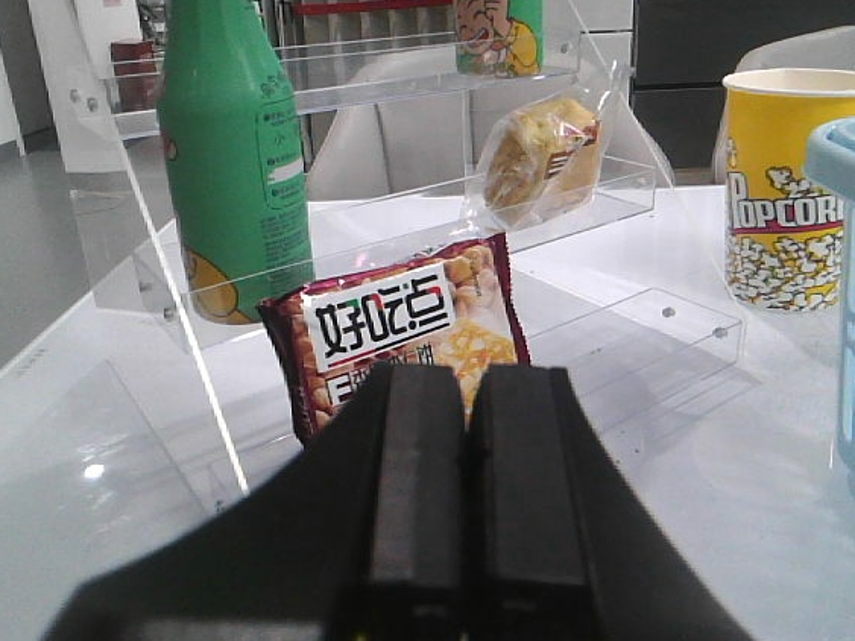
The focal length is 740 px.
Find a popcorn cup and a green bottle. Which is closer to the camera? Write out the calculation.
Popcorn cup: pixel (787, 186), depth ≈ 56.2 cm
Green bottle: pixel (234, 132), depth ≈ 35.1 cm
Compare the depths: 35.1 < 56.2
Closer to the camera: green bottle
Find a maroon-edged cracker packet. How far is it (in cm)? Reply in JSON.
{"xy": [400, 328], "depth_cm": 37.3}
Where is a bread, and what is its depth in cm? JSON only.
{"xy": [544, 157], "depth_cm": 46.8}
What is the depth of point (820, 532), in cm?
37.2
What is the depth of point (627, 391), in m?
0.50
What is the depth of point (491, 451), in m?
0.09
